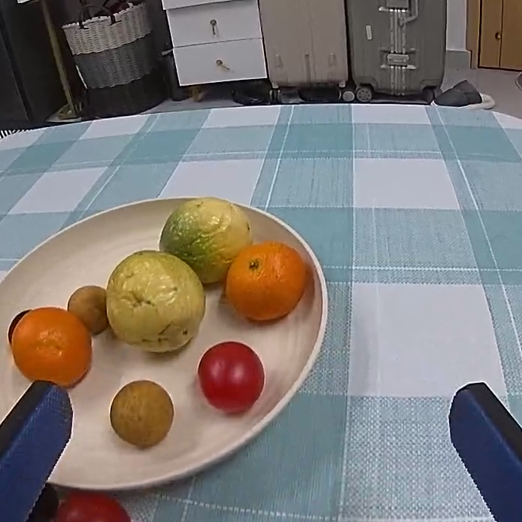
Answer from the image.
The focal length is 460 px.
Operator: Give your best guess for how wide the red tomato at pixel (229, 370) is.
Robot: 2.7 cm
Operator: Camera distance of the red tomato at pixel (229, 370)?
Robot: 18.7 cm
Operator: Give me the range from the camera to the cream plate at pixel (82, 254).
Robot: 28.9 cm
